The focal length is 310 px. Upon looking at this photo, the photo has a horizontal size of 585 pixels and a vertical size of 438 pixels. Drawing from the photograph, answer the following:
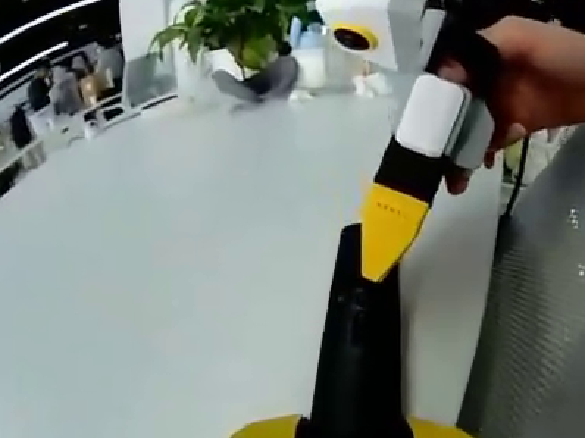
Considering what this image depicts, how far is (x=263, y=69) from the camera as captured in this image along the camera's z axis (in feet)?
2.061

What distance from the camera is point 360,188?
26.8cm

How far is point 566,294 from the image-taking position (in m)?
0.110

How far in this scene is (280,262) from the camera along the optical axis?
20.5 centimetres

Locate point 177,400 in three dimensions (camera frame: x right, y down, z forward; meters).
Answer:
(-0.064, 0.088, 0.132)

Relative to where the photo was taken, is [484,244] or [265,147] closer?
[484,244]

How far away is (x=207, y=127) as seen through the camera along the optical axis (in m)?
0.515

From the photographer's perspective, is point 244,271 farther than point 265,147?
No

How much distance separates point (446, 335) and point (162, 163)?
0.401m

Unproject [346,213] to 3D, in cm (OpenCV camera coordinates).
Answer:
(4.1, -0.4, 23.9)

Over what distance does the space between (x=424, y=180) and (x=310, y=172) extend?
0.624 feet

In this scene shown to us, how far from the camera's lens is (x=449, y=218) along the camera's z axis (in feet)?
0.715

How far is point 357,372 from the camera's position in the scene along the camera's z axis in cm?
11.4

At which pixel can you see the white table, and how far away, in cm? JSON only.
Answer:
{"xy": [135, 327], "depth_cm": 17.7}

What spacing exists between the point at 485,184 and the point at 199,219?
267 millimetres

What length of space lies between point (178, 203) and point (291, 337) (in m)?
0.200

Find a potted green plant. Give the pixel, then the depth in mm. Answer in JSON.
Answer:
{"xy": [241, 18], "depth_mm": 540}

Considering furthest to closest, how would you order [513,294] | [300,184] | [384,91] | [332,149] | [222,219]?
[384,91] > [332,149] > [300,184] > [222,219] > [513,294]

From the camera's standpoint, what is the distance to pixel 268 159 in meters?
0.349
